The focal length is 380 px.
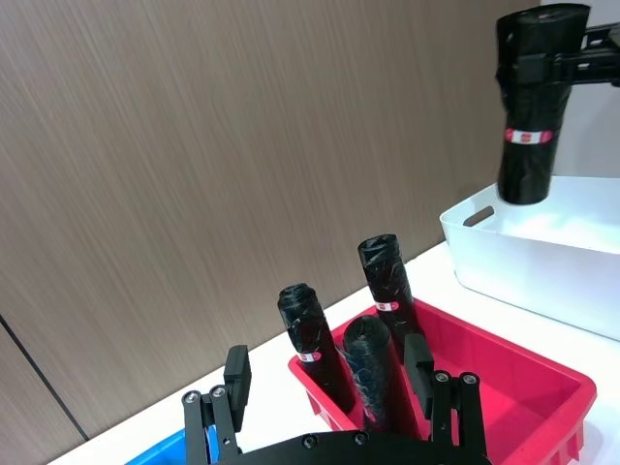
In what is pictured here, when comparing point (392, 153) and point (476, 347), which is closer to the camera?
point (476, 347)

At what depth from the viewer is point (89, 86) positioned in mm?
445

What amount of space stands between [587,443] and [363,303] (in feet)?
1.14

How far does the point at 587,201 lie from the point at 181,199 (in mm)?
578

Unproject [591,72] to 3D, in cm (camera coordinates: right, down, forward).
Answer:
(19.7, -10.9, 26.6)

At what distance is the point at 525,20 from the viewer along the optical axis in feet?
0.92

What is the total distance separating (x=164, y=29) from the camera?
0.47m

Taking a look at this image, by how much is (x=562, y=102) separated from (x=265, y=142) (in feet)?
1.21

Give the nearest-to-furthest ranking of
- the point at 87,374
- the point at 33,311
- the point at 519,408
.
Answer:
1. the point at 519,408
2. the point at 33,311
3. the point at 87,374

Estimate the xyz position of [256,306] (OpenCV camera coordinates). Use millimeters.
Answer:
(-86, 124, 592)

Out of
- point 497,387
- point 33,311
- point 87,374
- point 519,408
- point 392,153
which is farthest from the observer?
point 392,153

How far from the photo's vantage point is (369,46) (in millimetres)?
597

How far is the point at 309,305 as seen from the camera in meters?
0.39

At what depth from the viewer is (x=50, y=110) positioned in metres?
0.43

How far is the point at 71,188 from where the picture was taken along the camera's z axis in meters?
0.46

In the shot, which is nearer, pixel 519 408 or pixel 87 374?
pixel 519 408

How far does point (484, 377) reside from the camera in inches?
15.85

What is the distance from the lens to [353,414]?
424 millimetres

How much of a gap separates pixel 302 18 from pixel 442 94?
28.7cm

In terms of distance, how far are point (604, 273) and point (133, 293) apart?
548mm

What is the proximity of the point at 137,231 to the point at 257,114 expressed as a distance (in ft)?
0.74

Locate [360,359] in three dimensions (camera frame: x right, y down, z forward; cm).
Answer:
(3.6, 9.8, 28.2)

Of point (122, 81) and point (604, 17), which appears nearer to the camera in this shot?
point (122, 81)
